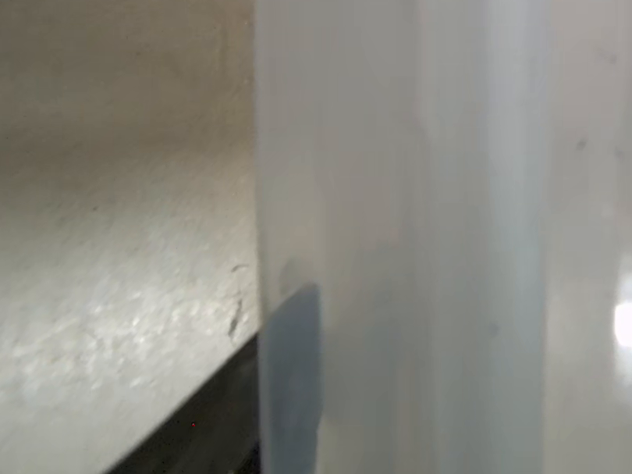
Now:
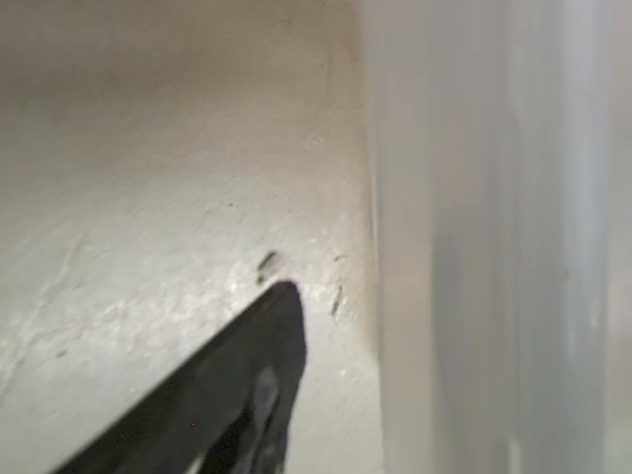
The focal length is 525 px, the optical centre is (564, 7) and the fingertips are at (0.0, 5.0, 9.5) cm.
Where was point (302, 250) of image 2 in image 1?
[190, 260]
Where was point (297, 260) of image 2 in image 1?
[183, 273]
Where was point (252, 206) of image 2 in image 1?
[123, 210]
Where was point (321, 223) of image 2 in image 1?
[216, 227]
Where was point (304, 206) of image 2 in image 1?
[193, 208]
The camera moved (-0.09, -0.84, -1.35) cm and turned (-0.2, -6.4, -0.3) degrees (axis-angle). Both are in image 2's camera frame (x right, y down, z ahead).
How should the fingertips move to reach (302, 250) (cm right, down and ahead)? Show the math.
Match in image 1: (190, 260)
Lens distortion: small
Without the rotation = (190, 260) rotated by (0.2, 6.4, 0.3) degrees = (272, 239)
Parallax in x = 272 - 302 = -30 px
Pixels from centre = 272 - 564 = -292 px
Depth = (focal length * move right - pixels from centre * move ahead) / parallax = (525 * (-0.09) - (-292) * (-1.35)) / (-30) = (-47.25 - 394.2) / (-30) = -441.45 / (-30) = 14.7 cm
Right of the camera ≈ -7.3 cm
Down from the camera ≈ 6.4 cm
From the fingertips = (right, down, depth) - fingertips = (-7.3, 6.4, 14.7) - (0.0, 5.0, 9.5) = (-7.3, 1.4, 5.2) cm
If I closed now, would that point be between the fingertips? no
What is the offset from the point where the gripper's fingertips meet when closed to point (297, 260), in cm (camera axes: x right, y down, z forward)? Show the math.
Match in image 1: (183, 273)
Lens distortion: small
Without the rotation = (183, 273) rotated by (0.2, 6.4, 0.3) degrees = (265, 251)
Parallax in x = 265 - 297 = -32 px
Pixels from centre = 265 - 564 = -299 px
Depth = (focal length * move right - pixels from centre * move ahead) / parallax = (525 * (-0.09) - (-299) * (-1.35)) / (-32) = (-47.25 - 403.65) / (-32) = -450.9 / (-32) = 14.1 cm
Right of the camera ≈ -7.2 cm
Down from the camera ≈ 6.4 cm
From the fingertips = (right, down, depth) - fingertips = (-7.2, 6.4, 14.1) - (0.0, 5.0, 9.5) = (-7.2, 1.4, 4.6) cm
If I closed now, would that point be between the fingertips? no
